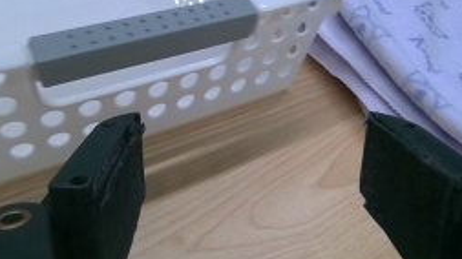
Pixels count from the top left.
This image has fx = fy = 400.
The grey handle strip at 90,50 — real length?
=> 78 mm.
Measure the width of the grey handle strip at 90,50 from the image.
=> 15 mm.
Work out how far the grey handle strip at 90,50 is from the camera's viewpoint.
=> 121 mm.
